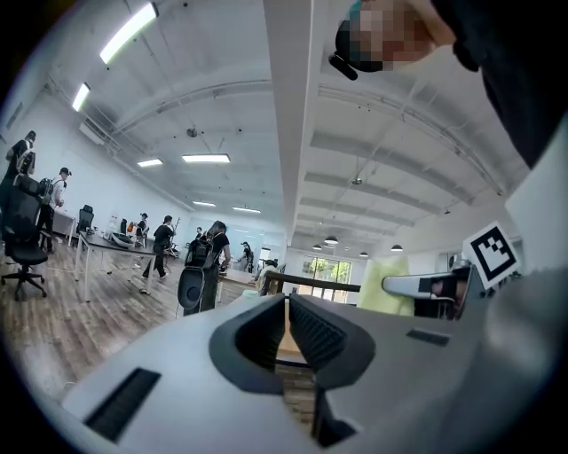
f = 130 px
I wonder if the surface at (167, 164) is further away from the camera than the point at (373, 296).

Yes

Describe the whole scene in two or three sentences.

This is a wide fisheye view of a bright, white-walled room with a wood-look floor, ceiling lights, desks and office chairs. Several people are standing around the room, and someone is close to the camera at the upper right. Dark gripper jaws fill the lower middle, with a pale yellow-green item and a black-and-white square marker to the right.

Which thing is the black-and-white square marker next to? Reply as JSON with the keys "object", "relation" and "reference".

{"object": "black-and-white square marker", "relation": "next to", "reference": "pale yellow-green item"}

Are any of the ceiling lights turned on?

Yes, several are lit.

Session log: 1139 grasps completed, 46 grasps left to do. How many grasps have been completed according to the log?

The log says 1139 grasps have been completed.

